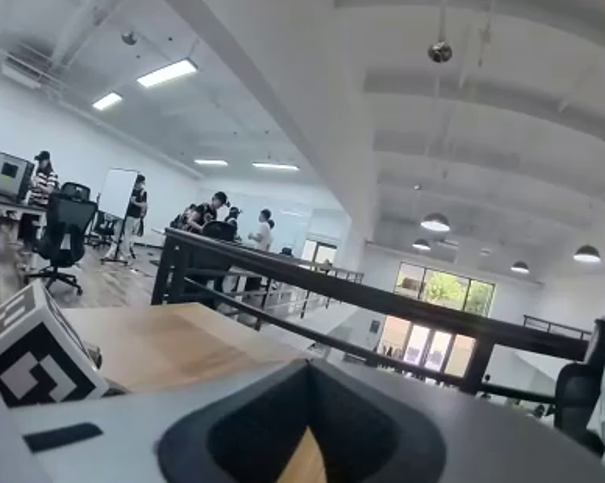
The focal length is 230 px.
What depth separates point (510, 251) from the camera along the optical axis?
4910 mm

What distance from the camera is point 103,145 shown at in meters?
4.599

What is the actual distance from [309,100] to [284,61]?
0.519m

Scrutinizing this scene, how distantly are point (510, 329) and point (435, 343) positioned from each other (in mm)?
7949

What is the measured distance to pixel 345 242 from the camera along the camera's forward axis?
550.6 cm

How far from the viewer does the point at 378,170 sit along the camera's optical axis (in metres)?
5.271

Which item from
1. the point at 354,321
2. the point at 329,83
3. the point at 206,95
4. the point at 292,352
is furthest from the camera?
the point at 354,321

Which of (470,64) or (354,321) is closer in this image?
(470,64)

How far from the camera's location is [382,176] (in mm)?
5374

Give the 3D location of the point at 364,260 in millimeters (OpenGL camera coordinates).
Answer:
(1690, -532, -6328)

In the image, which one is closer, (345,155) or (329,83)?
(329,83)

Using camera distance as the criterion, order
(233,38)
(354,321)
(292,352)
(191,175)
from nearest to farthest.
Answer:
(292,352), (233,38), (191,175), (354,321)

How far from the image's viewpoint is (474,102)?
240.7cm

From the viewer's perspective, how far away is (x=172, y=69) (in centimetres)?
228.7

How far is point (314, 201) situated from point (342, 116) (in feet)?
9.972

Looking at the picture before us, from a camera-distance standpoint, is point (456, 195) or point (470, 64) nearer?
point (470, 64)

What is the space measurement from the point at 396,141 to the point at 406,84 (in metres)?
1.419

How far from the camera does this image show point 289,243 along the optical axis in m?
5.784

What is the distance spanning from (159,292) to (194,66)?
2.604 m

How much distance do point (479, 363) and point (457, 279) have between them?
5968mm

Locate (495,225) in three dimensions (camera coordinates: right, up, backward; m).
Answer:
(4.983, 0.444, -5.107)

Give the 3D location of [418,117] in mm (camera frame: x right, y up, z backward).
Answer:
(1847, 1987, -3302)

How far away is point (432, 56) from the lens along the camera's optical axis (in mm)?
1416
